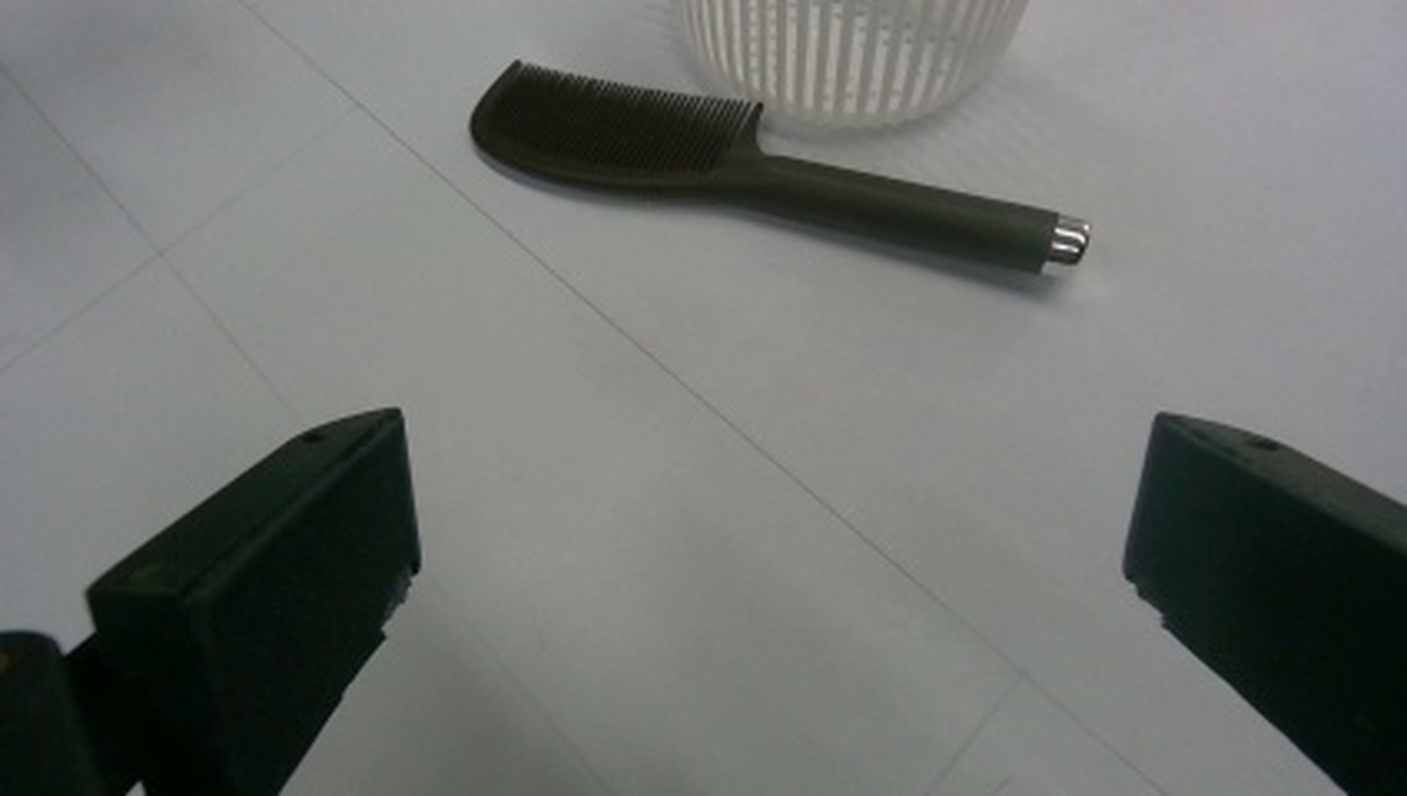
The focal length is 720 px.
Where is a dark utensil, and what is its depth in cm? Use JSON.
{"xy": [592, 134], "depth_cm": 25.7}
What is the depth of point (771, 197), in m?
0.233
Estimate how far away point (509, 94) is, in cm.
27.3
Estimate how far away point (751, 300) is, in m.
0.231
